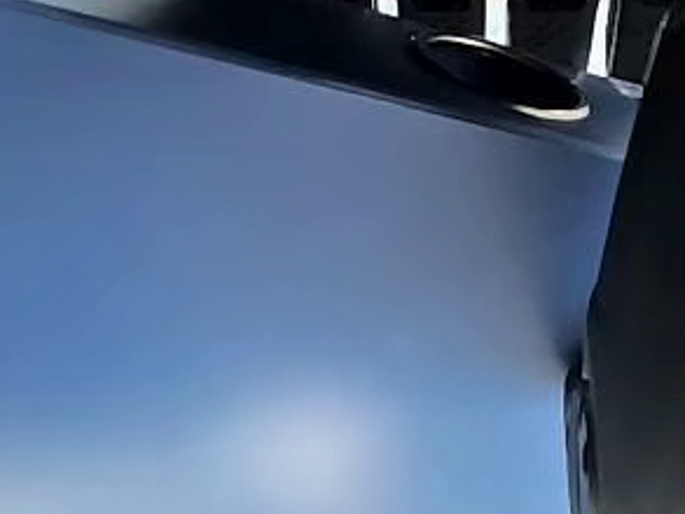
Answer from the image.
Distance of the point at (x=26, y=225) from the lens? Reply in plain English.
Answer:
About 0.090 meters.
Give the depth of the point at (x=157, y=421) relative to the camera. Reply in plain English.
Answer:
I'd estimate 0.123 meters.
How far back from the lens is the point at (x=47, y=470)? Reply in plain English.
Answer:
0.135 meters.
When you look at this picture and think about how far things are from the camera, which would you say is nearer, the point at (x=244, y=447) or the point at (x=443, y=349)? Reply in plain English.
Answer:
The point at (x=443, y=349) sits closer.
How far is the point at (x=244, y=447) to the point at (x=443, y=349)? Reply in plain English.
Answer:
They're about 0.042 meters apart.
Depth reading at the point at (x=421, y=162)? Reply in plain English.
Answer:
About 0.082 meters from the camera.
